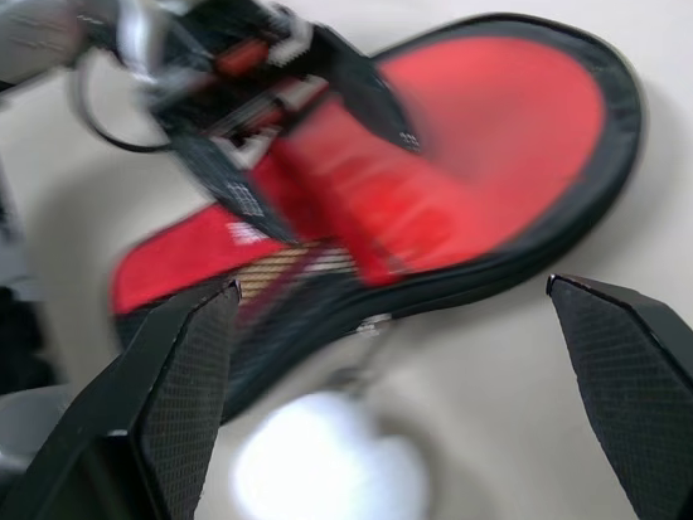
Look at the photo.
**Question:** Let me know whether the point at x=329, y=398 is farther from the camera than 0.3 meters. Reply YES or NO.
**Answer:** NO

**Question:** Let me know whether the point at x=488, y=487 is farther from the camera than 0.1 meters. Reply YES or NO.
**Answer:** YES

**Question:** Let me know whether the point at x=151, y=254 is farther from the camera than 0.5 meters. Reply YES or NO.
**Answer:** NO

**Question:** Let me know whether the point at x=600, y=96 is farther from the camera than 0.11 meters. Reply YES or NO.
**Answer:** YES

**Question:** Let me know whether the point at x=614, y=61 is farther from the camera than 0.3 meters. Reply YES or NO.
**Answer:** NO

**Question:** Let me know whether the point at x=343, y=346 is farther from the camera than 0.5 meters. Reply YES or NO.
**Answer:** NO

